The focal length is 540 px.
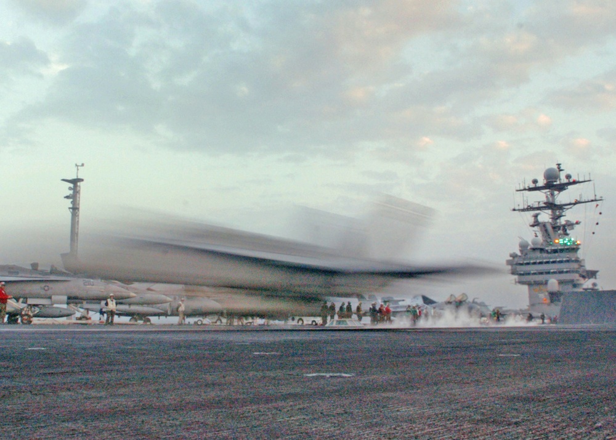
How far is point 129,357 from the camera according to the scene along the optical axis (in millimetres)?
4711

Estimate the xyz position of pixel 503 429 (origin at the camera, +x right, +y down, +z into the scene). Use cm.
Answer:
(67, 72, 186)

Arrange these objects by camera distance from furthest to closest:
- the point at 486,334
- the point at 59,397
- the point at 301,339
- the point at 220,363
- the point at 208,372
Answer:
1. the point at 486,334
2. the point at 301,339
3. the point at 220,363
4. the point at 208,372
5. the point at 59,397

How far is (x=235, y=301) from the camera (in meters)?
16.1

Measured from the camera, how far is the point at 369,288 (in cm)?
1864

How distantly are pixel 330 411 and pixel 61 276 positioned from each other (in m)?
20.7

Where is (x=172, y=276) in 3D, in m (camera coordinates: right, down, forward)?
(-3.56, 1.48, 14.32)

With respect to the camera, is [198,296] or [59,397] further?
[198,296]

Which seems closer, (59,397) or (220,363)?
(59,397)

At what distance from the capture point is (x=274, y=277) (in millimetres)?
16719

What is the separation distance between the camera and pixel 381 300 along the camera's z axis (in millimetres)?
44969

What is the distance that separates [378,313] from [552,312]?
2744 centimetres

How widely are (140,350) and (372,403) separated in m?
3.78

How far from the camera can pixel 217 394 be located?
8.49 feet

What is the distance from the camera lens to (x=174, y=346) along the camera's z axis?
20.9 feet

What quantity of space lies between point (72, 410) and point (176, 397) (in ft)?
1.61

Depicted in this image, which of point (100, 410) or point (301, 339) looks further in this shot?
point (301, 339)

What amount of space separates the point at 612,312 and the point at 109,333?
26.3m

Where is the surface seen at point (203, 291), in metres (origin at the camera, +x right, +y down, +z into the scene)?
(-3.06, 2.08, 15.91)

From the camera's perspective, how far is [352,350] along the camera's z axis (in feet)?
19.8

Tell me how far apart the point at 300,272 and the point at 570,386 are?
47.4 feet

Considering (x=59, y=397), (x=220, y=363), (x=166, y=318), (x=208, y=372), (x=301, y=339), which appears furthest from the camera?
(x=166, y=318)

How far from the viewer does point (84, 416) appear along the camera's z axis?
1.98 metres
